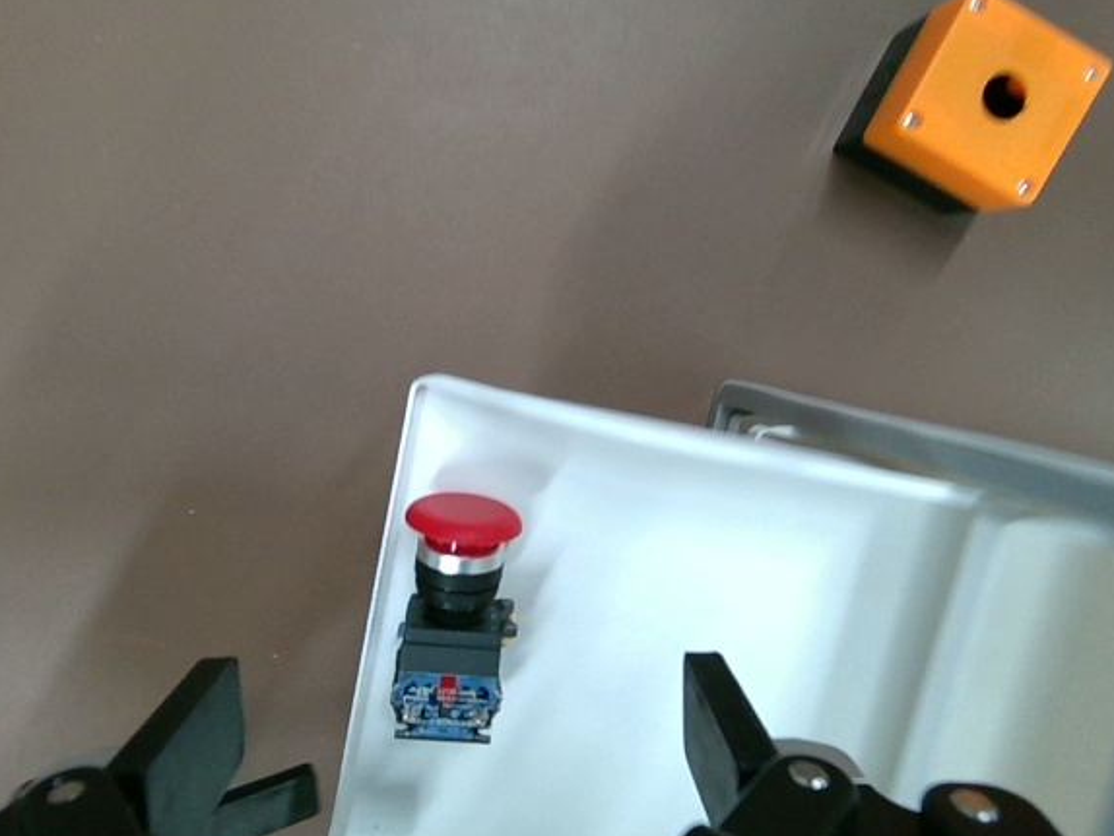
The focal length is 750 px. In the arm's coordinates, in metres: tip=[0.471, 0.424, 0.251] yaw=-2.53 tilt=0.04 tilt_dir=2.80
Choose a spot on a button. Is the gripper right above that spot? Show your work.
Button: at (457, 613)
Going straight down, the gripper lands at: (469, 549)
Gap right in the picture ≈ -0.005 m
Gap up in the picture ≈ -0.025 m
Picture right, in the arm's axes = (cos(yaw), sin(yaw)) = (cos(-2.53), sin(-2.53)) = (-0.819, -0.574)
Picture up, in the arm's axes = (-sin(yaw), cos(yaw)) = (0.574, -0.819)
Move = gap right · picture right + gap up · picture up = -0.005 · (-0.819, -0.574) + (-0.025) · (0.574, -0.819) = (-0.010, 0.023) m
Target = tip + move = (0.471, 0.424) + (-0.010, 0.023) = (0.461, 0.447) m
Distance to move = √((-0.010)² + 0.023²) = 0.025 m
Lined up (within 0.02 m)? 0.025 ≥ 0.02, so no
